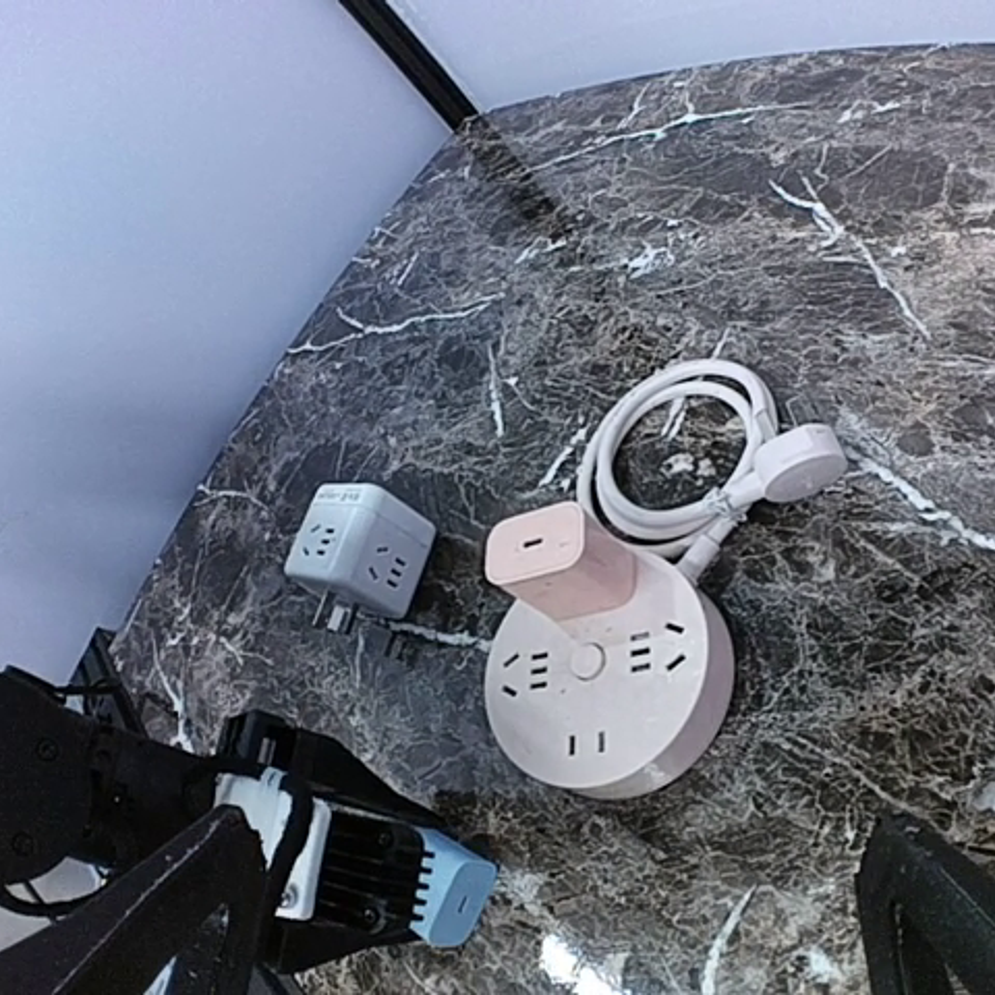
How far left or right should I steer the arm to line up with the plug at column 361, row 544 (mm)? left by 104 millimeters
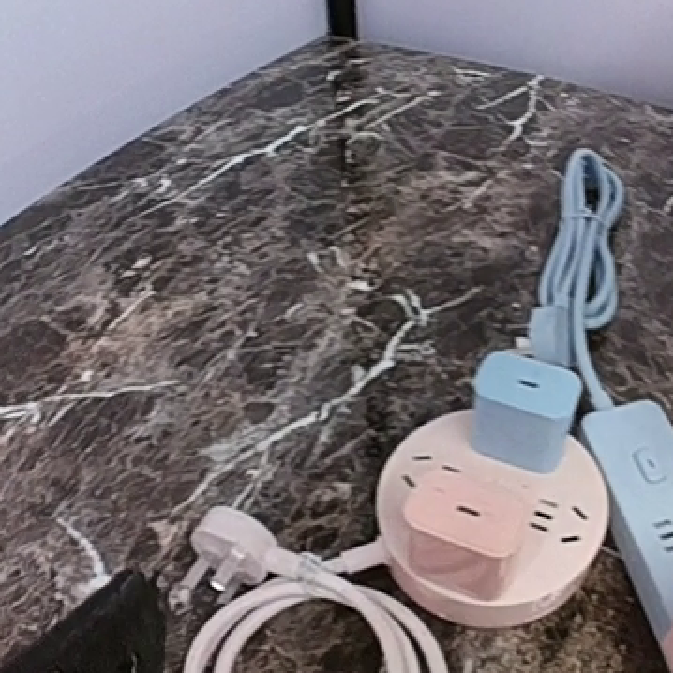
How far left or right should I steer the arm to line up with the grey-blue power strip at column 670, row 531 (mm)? right by 104 millimeters
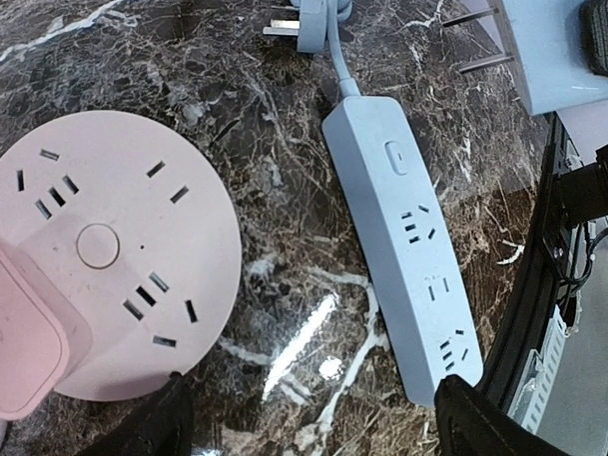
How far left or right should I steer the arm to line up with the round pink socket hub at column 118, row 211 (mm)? left by 66 millimeters
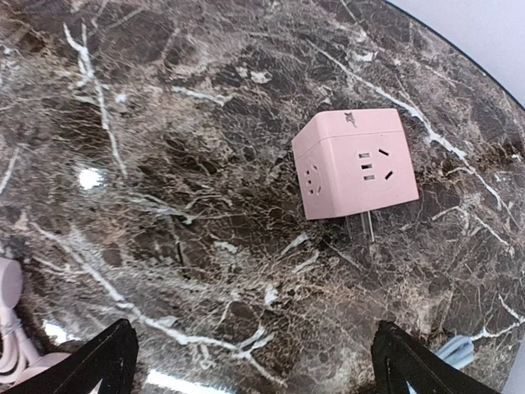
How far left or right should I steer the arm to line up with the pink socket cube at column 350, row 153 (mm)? right by 52 millimeters
